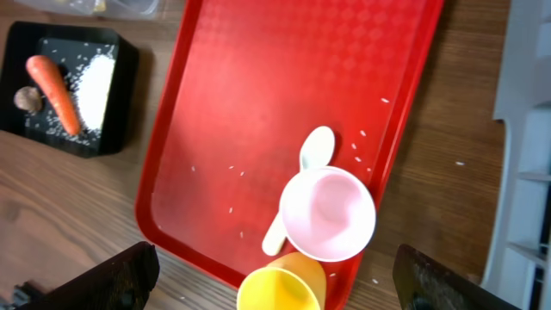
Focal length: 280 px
Quick one: depth of the point at (405, 297)? I need it in inches. A rough figure will do. Digits only.

3

How far away from the viewer does the point at (157, 137) sit? I need it in inches. A rough figure will do. Digits only.

15

In this picture, how far from the camera is the point at (529, 52)? I need it in inches. A rough figure will do. Digits only.

8

Okay, how far behind the point at (366, 24) does the point at (25, 201) sit? I need it in inches. A rough figure will do. Digits only.

8

Guess how far the point at (492, 113) is from the lens. I need it in inches. A rough figure will do. Digits only.

10

